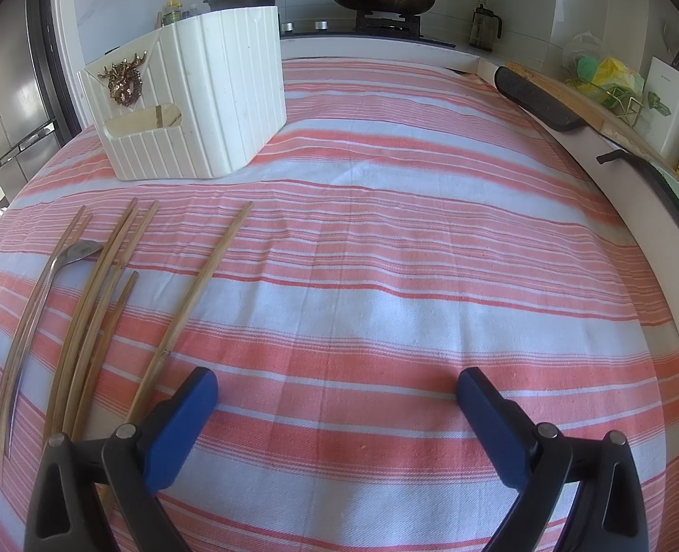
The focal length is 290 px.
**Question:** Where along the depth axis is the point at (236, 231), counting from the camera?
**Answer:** The depth of the point at (236, 231) is 160 mm.

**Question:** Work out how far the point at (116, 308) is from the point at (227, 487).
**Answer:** The 3D distance between the point at (116, 308) and the point at (227, 487) comes to 111 mm.

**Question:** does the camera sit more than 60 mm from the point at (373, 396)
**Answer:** yes

